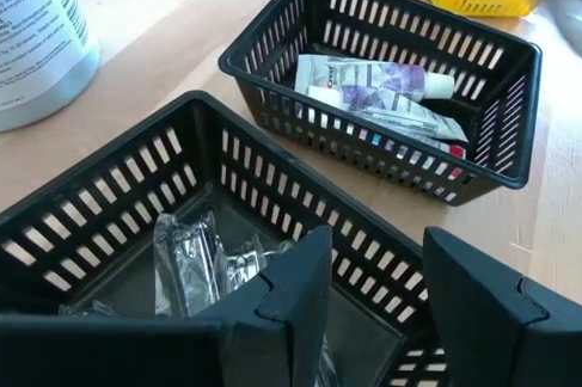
the black bin near 332,16 breadth: 15.5 cm
Euclidean the tube near 328,72–the black bin near 332,16: 4.1 cm
